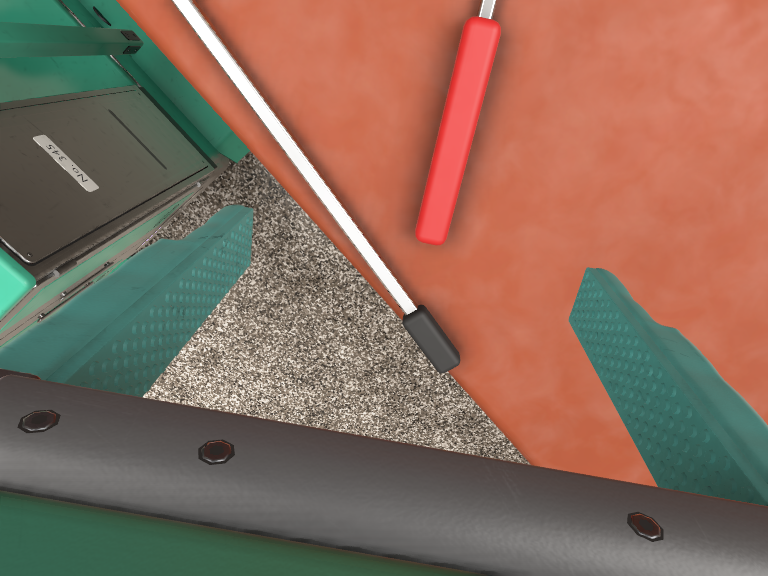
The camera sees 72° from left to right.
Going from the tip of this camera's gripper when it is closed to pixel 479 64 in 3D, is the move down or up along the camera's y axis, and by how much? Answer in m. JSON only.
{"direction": "up", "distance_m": 0.158}

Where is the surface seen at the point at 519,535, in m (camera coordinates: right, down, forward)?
(0.017, 0.031, 0.066)

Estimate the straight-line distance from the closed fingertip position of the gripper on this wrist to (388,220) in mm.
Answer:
272

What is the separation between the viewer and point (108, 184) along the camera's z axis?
701mm

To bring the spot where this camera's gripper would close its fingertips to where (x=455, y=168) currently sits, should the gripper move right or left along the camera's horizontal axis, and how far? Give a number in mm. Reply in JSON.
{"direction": "right", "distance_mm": 46}

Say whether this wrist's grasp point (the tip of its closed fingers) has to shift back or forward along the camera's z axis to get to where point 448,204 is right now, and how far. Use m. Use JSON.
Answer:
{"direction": "forward", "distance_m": 0.233}

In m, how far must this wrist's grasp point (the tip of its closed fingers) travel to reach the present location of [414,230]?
0.27

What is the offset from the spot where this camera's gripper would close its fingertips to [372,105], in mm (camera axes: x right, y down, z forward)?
(-22, -141, 228)

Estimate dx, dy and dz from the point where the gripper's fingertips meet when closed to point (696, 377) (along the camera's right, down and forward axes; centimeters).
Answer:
(6.7, 3.2, -7.4)

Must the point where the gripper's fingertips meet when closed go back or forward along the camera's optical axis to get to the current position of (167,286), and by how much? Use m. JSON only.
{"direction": "back", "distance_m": 0.073}

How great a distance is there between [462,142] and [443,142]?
0.049 feet

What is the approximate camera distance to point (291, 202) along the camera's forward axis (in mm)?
1261

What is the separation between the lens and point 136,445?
70 mm

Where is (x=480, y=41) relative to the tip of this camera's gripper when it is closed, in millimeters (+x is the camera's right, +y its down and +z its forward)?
(59, -173, 182)

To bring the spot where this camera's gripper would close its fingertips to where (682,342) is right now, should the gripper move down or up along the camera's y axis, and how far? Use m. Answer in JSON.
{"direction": "down", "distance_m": 0.025}

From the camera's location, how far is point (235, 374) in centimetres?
147.1

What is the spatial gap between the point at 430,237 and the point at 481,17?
17.1 centimetres

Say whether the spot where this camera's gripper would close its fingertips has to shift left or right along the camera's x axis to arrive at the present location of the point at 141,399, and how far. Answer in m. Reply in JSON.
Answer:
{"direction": "left", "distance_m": 0.048}

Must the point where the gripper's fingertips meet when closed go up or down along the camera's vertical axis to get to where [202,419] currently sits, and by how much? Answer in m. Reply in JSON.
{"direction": "down", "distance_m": 0.028}
